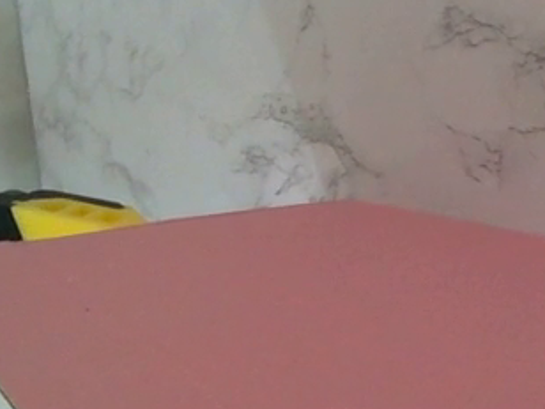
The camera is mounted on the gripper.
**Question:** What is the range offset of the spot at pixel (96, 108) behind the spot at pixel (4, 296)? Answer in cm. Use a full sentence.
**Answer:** Seen from the camera, the spot at pixel (96, 108) lies further off than the spot at pixel (4, 296) by about 38.0 centimeters.

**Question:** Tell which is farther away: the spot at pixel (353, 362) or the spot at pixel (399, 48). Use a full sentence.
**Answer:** Checking the spot at pixel (353, 362) against the spot at pixel (399, 48), the farther from the camera turns out to be the spot at pixel (399, 48).

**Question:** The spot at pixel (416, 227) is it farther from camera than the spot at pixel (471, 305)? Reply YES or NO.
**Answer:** YES

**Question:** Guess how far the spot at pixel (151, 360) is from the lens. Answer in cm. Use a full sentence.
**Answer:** The camera depth at the spot at pixel (151, 360) is 12.3 centimeters.

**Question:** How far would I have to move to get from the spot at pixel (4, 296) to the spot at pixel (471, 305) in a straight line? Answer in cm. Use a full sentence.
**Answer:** The spot at pixel (4, 296) and the spot at pixel (471, 305) are 10.2 centimeters apart.

